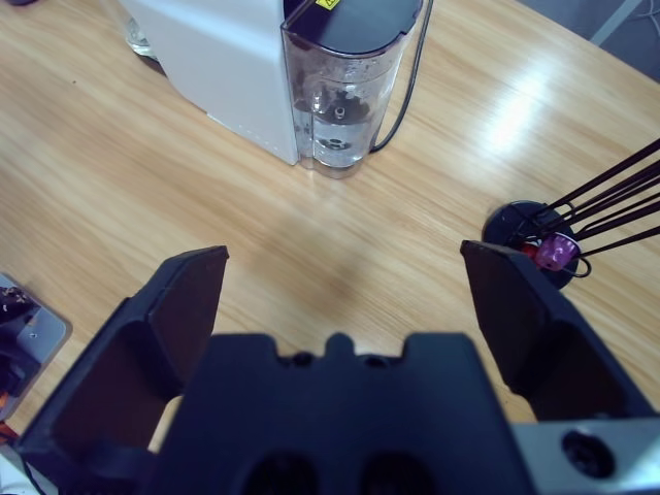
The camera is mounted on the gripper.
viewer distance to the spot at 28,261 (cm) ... 31.6
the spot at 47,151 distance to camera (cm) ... 34.9
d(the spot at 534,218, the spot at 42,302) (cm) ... 53.6
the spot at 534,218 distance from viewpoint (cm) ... 34.6
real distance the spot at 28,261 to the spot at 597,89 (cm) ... 74.4
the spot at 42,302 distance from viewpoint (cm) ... 30.8
